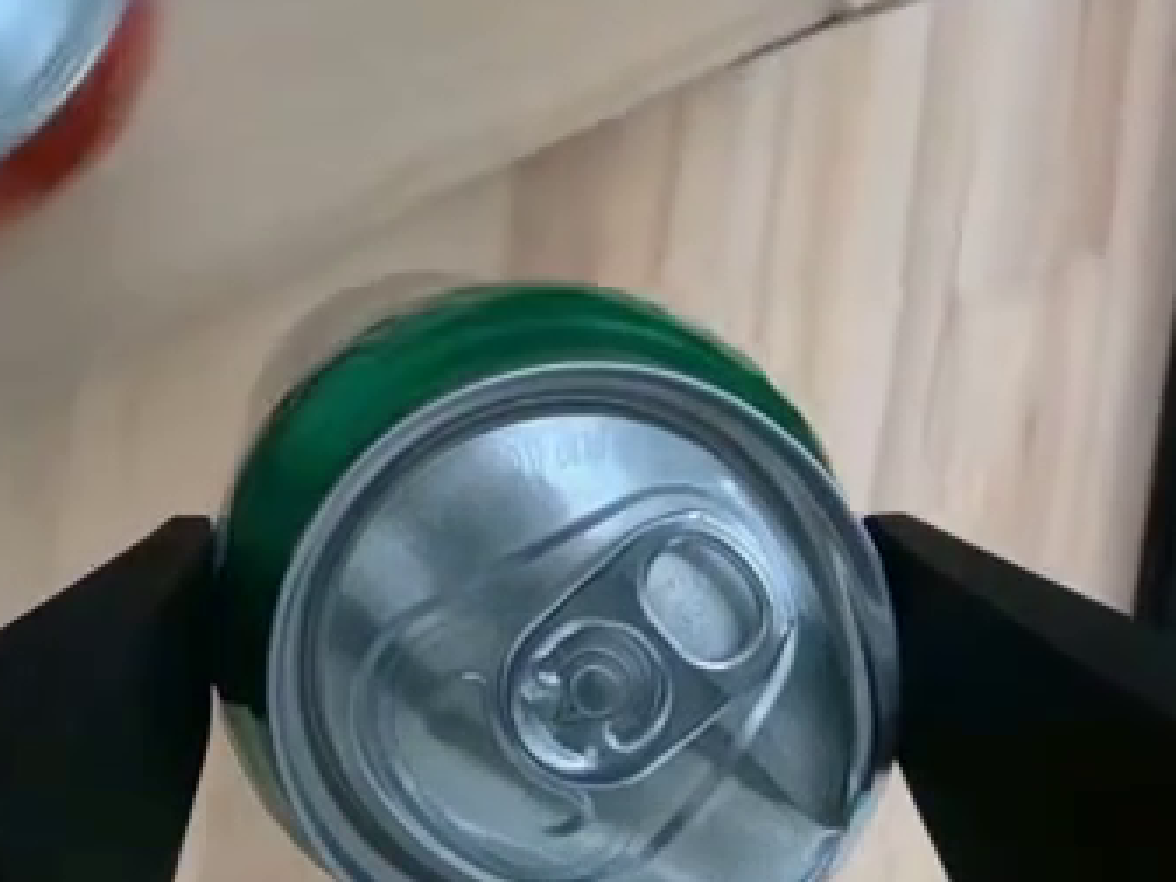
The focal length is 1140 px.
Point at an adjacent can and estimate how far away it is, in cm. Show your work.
Pixel: (554, 677)
Edges: (222, 635), (890, 635)
Apparent size = 890 − 222 = 668 px
Physical size ≈ 5.5 cm
Depth = focal length × physical size / apparent size = 1140 × 5.5 / 668 = 9.4 cm
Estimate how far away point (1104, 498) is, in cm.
43.0
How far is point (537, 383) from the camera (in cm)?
9.1
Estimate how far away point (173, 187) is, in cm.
24.8
